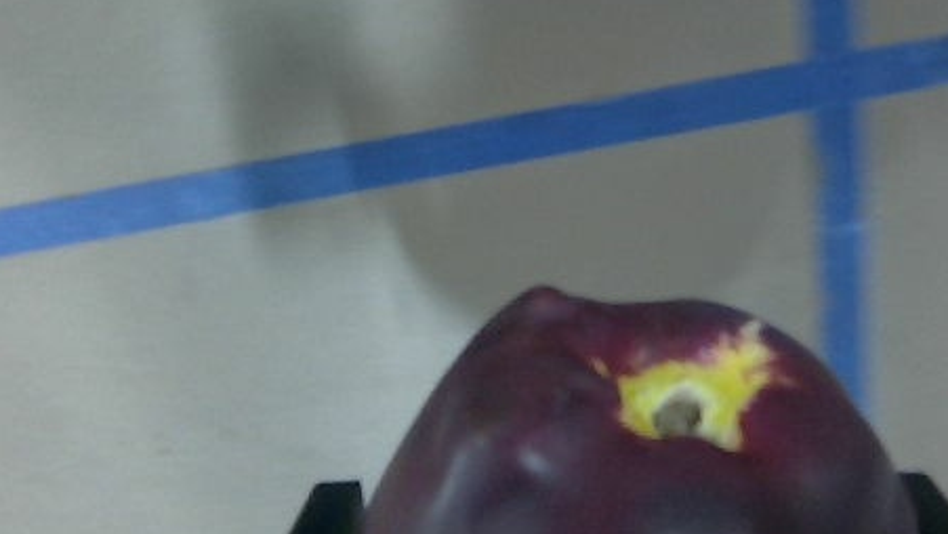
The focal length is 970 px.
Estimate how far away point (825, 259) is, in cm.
20.0
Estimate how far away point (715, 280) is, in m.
0.201
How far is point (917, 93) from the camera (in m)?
0.188
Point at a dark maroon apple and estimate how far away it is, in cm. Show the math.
Location: (625, 480)
Endpoints: (385, 474), (896, 474)
Apparent size = 896 − 385 = 511 px
Physical size ≈ 6.9 cm
Distance = focal length × physical size ÷ apparent size = 970 × 6.9 ÷ 511 = 13.1 cm
